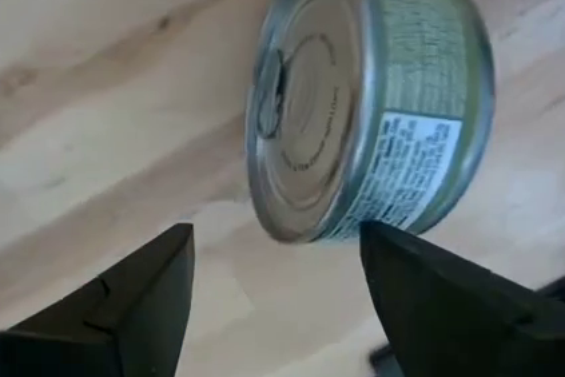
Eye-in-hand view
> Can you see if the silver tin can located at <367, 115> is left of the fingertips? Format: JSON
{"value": false}
